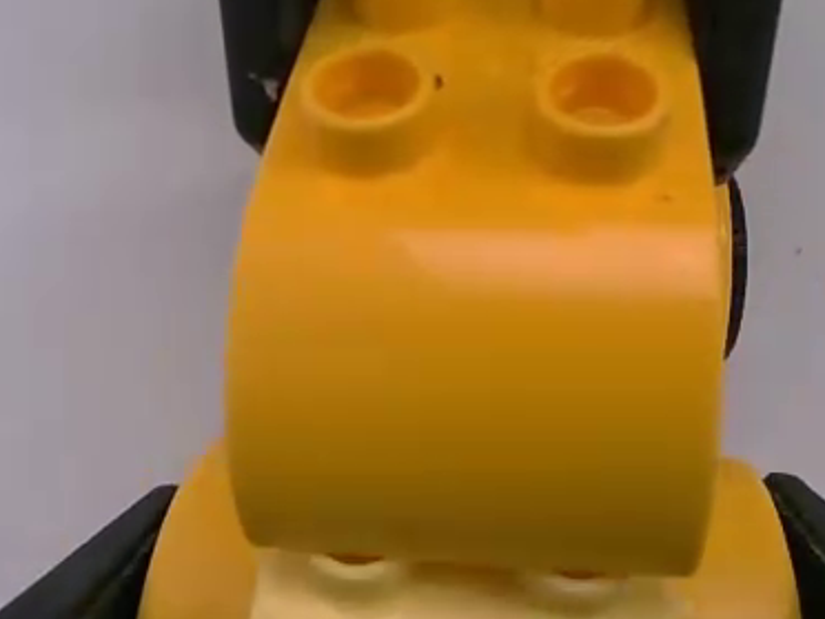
Input: Camera-to-yellow block at pixel (477, 329) range?
Output: 0.061 m
Input: Relative to the claw's center line in the wrist camera, how far up or down is the yellow block at pixel (477, 329)?
Output: up 0.039 m
